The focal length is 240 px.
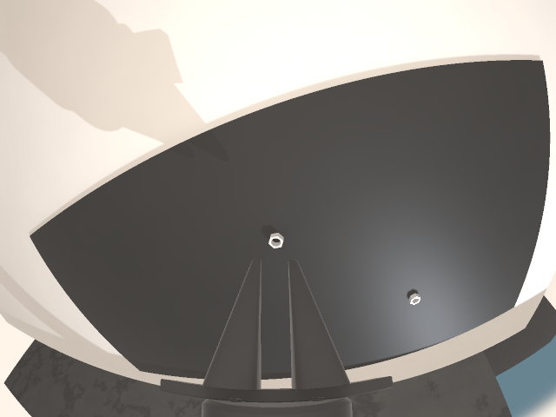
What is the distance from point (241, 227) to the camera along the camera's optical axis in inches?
6.84

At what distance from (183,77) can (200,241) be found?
0.400ft

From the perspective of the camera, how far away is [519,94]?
10.6 cm

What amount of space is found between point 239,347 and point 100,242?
0.647ft

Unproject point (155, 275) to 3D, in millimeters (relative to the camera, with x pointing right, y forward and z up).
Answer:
(-118, 205, -65)

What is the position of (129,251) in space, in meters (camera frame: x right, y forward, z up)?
(-0.140, 0.196, -0.041)

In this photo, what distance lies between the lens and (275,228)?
0.17 meters

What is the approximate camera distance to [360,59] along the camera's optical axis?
0.400ft

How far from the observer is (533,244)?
159 mm

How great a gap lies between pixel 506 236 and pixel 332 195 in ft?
0.63

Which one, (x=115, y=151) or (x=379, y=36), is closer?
(x=379, y=36)

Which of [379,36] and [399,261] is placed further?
[399,261]

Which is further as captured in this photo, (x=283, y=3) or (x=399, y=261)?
(x=399, y=261)

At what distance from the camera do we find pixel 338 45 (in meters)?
0.12

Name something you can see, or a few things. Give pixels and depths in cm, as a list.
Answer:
- nut (274, 243): 17.5 cm

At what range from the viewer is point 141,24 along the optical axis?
11.6cm

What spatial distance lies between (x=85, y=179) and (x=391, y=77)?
258 millimetres

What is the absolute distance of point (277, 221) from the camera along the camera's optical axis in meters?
0.17
